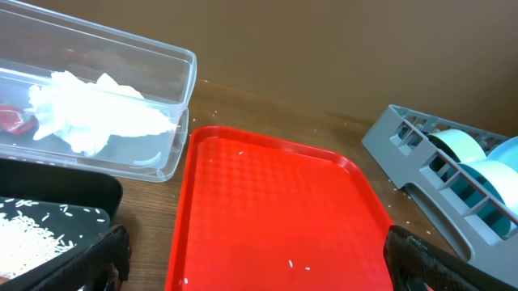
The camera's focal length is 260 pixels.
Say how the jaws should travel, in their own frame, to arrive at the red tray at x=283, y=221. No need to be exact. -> 3 centimeters to the right, 16 centimeters down and 18 centimeters forward.
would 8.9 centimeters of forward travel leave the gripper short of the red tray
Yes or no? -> Yes.
